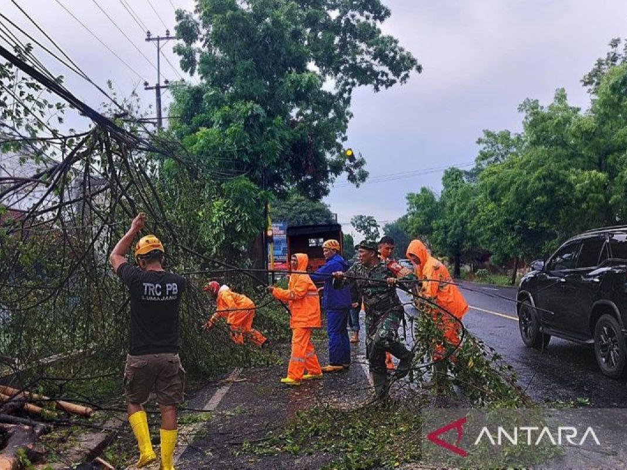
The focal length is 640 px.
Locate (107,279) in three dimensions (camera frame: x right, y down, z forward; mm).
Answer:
(-2245, 491, 7038)

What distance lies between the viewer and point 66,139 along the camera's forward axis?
5890mm

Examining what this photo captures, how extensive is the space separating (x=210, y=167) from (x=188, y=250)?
4.59 metres

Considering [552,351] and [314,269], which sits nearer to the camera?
[552,351]

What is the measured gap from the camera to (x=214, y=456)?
5.24m

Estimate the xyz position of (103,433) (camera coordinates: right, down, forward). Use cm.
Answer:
(-196, 186, 602)

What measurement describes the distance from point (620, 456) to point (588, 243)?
4.32 metres

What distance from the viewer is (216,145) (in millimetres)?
14862

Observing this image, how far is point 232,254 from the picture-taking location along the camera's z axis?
610 inches

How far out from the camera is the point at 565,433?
203 inches

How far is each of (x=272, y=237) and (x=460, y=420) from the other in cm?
1784

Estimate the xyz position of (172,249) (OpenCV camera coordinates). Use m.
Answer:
(-1.67, 0.17, 7.61)

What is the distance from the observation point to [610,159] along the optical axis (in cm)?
2181

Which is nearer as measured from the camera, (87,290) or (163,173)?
(87,290)

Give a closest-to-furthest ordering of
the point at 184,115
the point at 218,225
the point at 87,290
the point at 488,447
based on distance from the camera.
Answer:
the point at 488,447 → the point at 87,290 → the point at 218,225 → the point at 184,115

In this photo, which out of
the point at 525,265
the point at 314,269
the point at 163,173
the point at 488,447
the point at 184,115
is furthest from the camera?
the point at 525,265

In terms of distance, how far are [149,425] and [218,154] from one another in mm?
9556

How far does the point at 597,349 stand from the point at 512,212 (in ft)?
67.5

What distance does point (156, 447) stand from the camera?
553 cm

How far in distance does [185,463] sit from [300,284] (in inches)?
135

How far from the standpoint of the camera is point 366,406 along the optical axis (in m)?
6.11

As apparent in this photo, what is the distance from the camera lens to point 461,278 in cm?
5301
